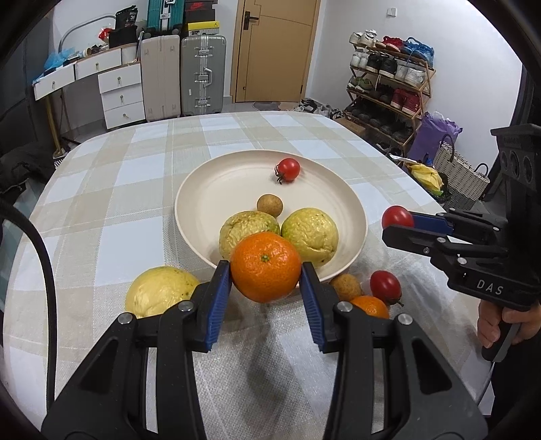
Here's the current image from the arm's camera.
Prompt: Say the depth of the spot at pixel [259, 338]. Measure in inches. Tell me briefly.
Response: From where the picture was taken, the spot at pixel [259, 338] is about 6.2in away.

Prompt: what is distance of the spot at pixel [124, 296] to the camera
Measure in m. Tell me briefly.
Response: The camera is separated from the spot at pixel [124, 296] by 0.161m.

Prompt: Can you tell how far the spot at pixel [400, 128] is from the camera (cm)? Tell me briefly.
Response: The camera sees the spot at pixel [400, 128] at a depth of 146.5cm.

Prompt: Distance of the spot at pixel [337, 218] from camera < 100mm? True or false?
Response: False.

